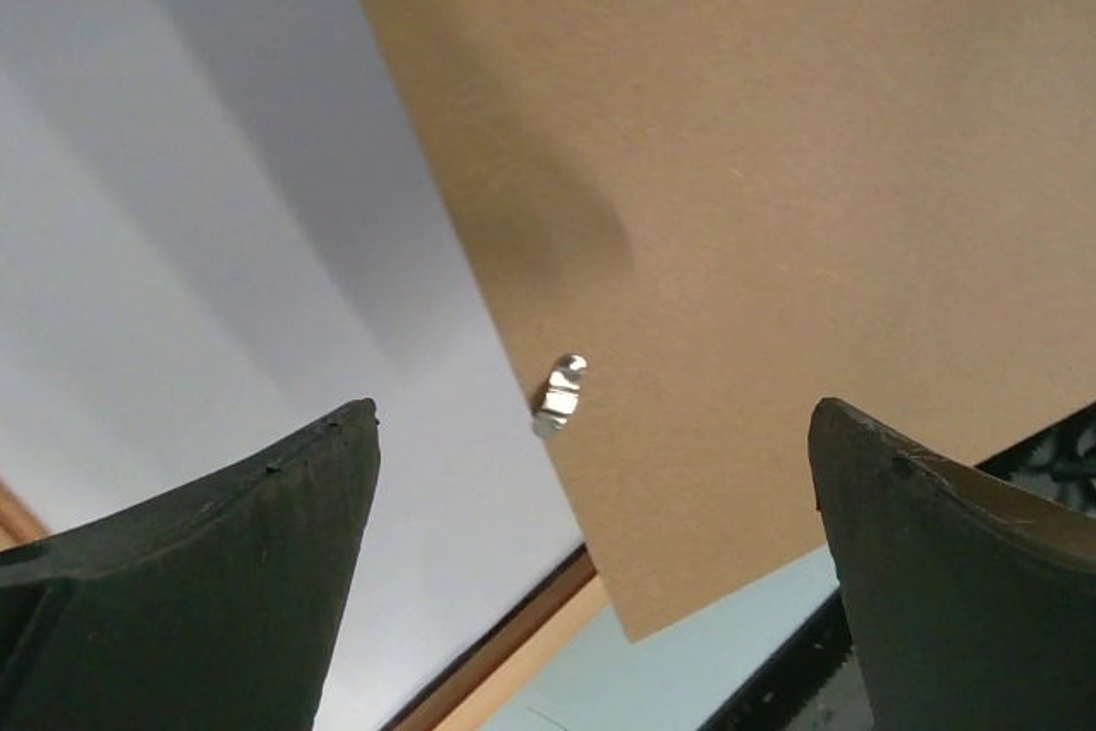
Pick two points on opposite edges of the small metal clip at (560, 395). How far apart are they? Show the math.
Physical span ≈ 2.4 cm
Opposite edges: (543, 437), (578, 354)
Span in the image = sqrt((578 - 543)^2 + (437 - 354)^2) = 90 px
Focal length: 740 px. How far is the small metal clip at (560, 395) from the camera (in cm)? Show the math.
Depth = focal length * physical span / span in the image = 740 * 2.4 / 90 = 19.7 cm
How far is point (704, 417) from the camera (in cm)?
21.1
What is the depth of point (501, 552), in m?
0.342
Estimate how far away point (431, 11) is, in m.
0.144
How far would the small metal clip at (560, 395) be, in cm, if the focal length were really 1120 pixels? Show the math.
Depth = focal length * physical span / span in the image = 1120 * 2.4 / 90 = 29.9 cm
